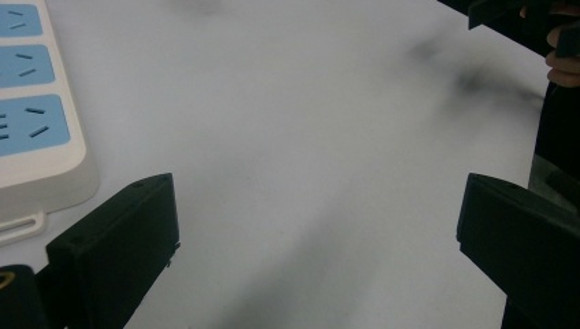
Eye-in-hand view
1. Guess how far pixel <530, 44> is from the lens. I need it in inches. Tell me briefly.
About 18.5 inches.
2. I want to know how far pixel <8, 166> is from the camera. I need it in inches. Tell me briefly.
Pixel <8, 166> sits about 4.8 inches away.
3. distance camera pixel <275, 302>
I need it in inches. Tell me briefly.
It's about 5.8 inches away.
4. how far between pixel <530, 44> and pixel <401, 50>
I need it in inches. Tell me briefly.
Estimated: 11.2 inches.
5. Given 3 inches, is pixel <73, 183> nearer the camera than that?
No.
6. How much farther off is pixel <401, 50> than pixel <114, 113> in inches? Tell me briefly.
Around 6.3 inches deeper.
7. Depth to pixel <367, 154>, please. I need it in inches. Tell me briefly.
Roughly 9.0 inches from the viewpoint.
